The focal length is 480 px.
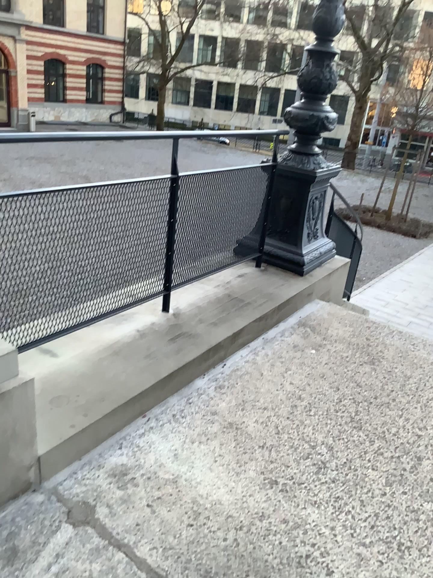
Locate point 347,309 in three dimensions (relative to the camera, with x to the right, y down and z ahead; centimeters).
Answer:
(99, 20, 360)

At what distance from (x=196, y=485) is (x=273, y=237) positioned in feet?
7.19

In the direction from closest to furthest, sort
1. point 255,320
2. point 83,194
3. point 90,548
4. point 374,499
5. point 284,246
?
point 90,548, point 374,499, point 83,194, point 255,320, point 284,246

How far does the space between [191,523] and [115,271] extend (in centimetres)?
123

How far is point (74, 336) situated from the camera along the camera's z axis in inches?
94.8

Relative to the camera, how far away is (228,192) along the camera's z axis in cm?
304

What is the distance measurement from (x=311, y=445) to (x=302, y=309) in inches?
56.6

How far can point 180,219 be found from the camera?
2711 mm

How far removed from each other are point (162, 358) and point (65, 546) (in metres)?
0.99

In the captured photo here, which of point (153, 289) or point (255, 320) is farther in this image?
point (255, 320)

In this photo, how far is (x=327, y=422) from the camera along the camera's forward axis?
228 centimetres

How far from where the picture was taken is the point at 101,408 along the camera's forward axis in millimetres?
1993

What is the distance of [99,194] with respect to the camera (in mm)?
2168

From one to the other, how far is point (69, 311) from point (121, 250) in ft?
1.31

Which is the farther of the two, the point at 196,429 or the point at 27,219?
the point at 196,429

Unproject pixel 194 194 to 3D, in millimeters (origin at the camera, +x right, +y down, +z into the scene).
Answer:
(-125, -508, 2746)

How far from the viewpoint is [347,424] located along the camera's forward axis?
2277 mm

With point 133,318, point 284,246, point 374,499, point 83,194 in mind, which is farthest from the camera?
point 284,246

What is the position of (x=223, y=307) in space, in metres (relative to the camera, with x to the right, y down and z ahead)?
(0.05, 0.15, 2.98)

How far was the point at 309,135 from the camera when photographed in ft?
11.4

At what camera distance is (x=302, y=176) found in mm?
3570

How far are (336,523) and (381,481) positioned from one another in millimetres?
339
